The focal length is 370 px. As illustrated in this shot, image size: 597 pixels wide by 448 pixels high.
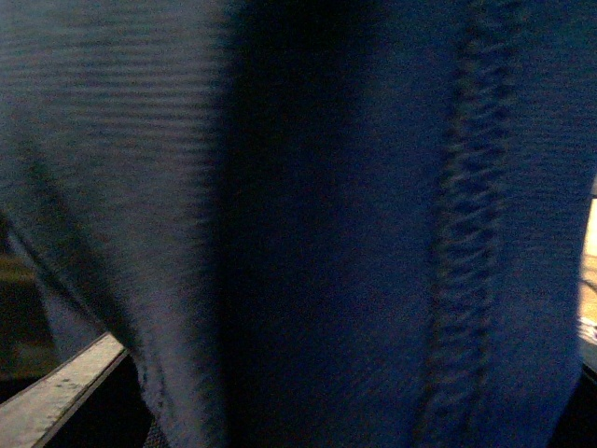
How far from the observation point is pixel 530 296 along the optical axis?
0.210 ft

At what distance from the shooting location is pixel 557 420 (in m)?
0.07

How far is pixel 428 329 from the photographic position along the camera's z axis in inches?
2.48

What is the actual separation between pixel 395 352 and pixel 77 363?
0.06 meters

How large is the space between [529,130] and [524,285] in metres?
0.03

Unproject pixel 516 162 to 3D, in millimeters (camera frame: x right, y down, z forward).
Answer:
(36, -11, 60)

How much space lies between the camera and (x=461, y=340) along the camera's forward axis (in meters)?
0.06

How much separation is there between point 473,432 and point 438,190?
0.04 meters

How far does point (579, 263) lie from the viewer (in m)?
0.06

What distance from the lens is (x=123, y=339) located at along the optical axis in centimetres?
7.0

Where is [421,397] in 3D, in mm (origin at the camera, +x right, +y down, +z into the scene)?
(21, 29, 64)

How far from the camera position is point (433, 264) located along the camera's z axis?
6.2 centimetres

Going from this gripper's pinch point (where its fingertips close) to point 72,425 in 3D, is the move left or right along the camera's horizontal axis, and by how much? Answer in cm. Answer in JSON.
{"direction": "left", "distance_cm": 4.6}

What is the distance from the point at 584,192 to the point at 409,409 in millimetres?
47

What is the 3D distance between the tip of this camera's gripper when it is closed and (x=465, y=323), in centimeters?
4.4

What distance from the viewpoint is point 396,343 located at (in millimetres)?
63

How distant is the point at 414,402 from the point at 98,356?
0.06m

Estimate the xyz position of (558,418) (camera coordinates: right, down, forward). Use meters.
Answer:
(0.047, 0.034, 0.067)

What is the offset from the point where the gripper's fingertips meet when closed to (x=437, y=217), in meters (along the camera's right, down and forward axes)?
(0.013, -0.020, -0.041)

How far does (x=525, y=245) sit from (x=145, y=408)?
0.08 metres

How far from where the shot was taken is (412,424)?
0.06m
